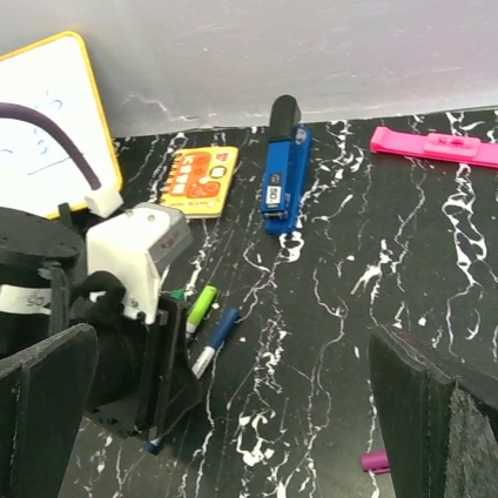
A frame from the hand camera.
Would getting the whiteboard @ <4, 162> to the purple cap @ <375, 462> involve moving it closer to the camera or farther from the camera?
Closer.
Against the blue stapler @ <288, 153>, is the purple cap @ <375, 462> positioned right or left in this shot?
Right.
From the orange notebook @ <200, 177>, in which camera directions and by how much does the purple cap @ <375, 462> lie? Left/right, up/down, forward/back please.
Right by 14.9 cm / down by 24.8 cm / back by 21.3 cm.
